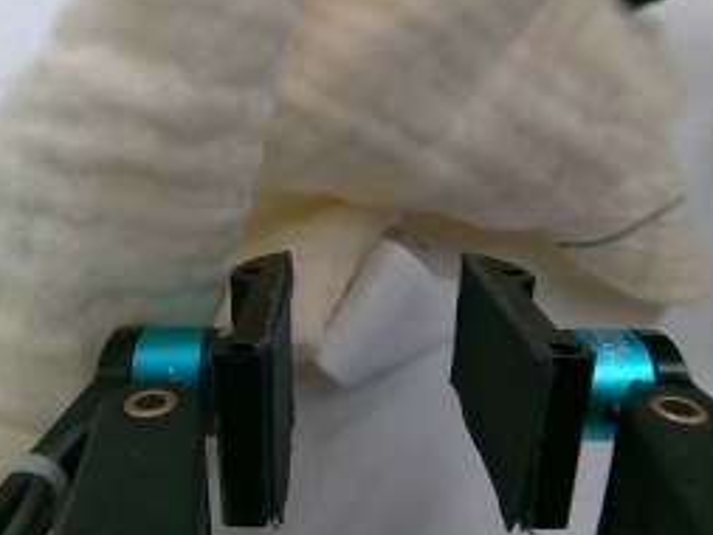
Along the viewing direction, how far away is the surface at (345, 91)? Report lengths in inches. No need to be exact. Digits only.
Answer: 4
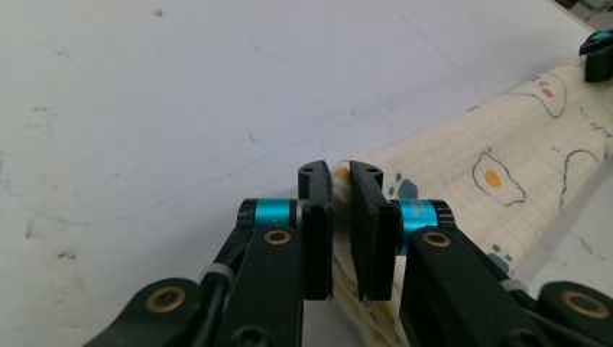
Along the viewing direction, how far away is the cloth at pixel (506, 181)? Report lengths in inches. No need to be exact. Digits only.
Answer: 7
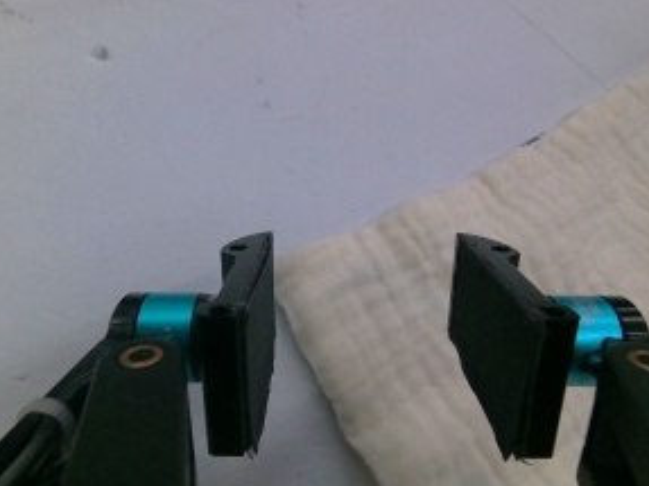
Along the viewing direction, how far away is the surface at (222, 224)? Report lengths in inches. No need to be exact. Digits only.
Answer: 6
